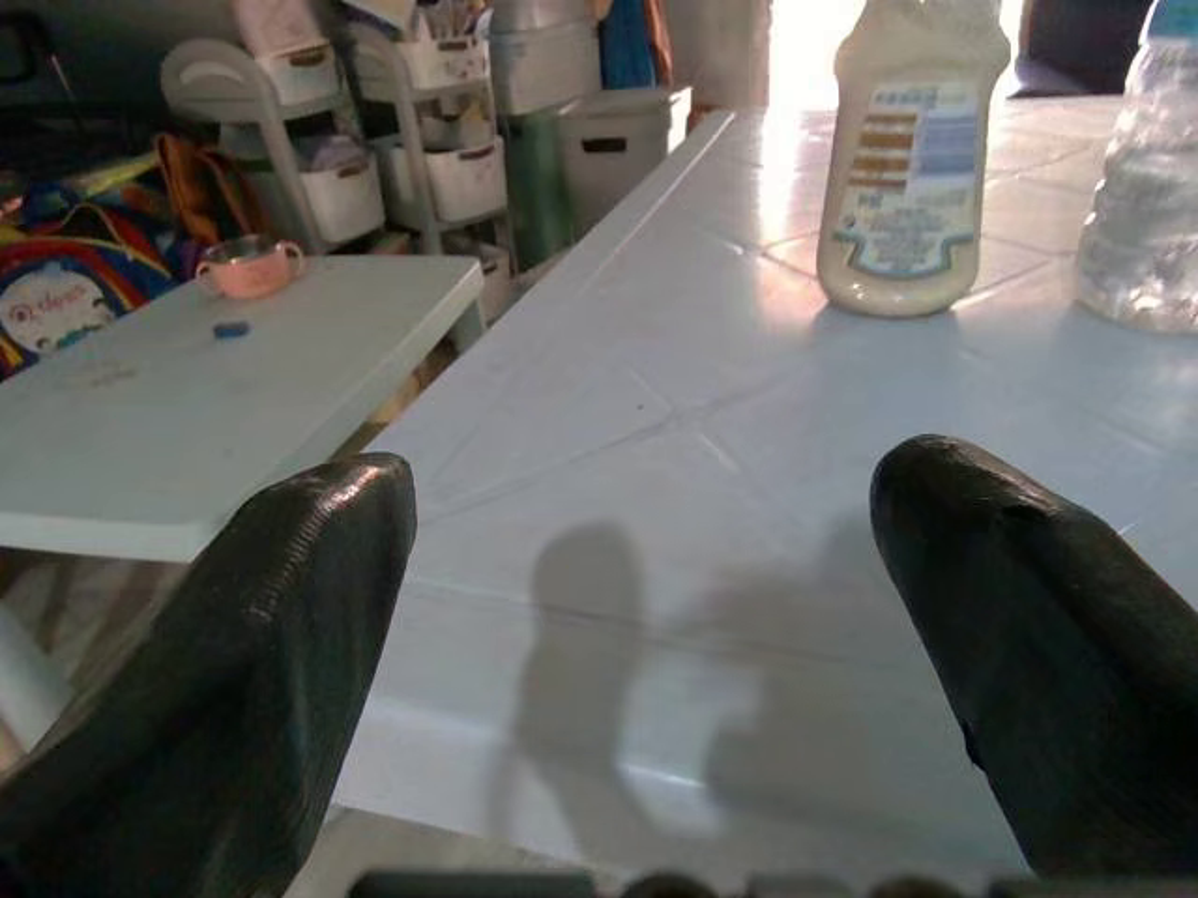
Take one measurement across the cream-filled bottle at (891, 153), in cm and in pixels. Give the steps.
True span ≈ 5.4 cm
Endpoints: (832, 146), (984, 164)
Span in the image = √((984 - 832)² + (164 - 146)²) = 153 px
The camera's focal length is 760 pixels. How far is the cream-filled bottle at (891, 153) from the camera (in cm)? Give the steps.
Depth = focal length × true span / span in the image = 760 × 5.4 / 153 = 26.8 cm
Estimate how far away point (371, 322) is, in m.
1.019
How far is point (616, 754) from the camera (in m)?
0.147
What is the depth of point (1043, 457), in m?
0.220
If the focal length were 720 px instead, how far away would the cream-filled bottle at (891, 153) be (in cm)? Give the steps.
Depth = focal length × true span / span in the image = 720 × 5.4 / 153 = 25.4 cm
